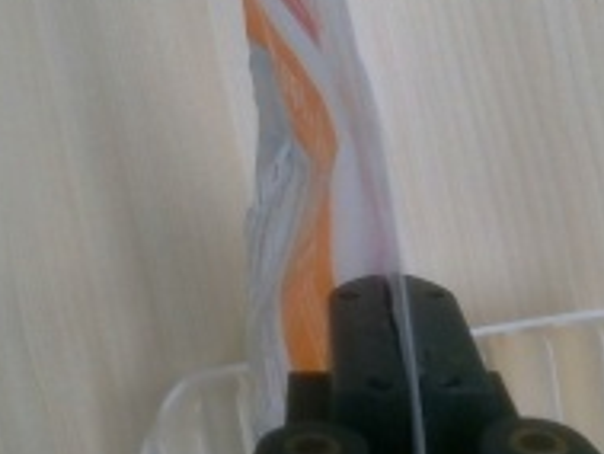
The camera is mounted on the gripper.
From the lens, the point at (401,183) is about 13.9 inches away.
The distance from the camera to the point at (541,375) comes out to 13.6 inches.
From the viewpoint of this photo, the point at (468,116) is 14.2 inches away.
The distance of the point at (468,116) from the point at (541,375) is about 5.4 inches.
The point at (33,103) has a depth from the camera of 13.4 inches.
The direct distance between the point at (132,139) and the point at (528,171) works out to 7.9 inches.
Measured in 3D, the distance from the point at (148,36) to the point at (33,103) is 2.5 inches.
Measured from the camera, the point at (148,36) is 13.7 inches away.
